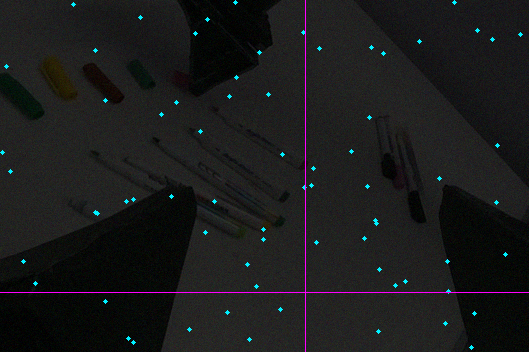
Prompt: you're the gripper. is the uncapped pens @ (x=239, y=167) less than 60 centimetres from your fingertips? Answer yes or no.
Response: Yes

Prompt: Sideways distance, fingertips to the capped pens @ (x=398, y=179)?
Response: Right 9.9 centimetres

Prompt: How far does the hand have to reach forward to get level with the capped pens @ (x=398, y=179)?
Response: 21.5 centimetres

